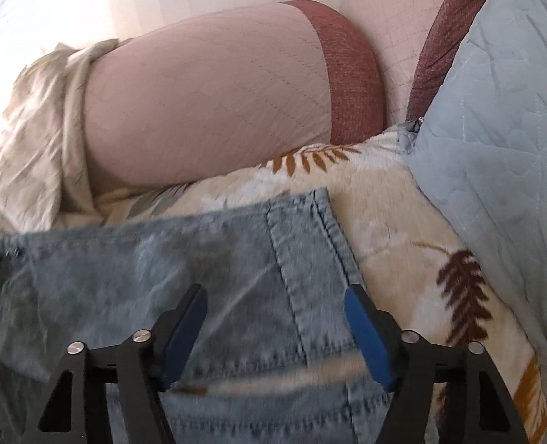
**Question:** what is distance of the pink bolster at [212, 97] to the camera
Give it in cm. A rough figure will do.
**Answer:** Roughly 25 cm.

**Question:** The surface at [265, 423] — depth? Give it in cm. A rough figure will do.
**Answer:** I'd estimate 13 cm.

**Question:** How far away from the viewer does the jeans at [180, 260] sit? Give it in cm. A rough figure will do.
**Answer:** 22 cm from the camera.

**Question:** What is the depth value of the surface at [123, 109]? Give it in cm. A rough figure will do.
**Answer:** About 24 cm from the camera.

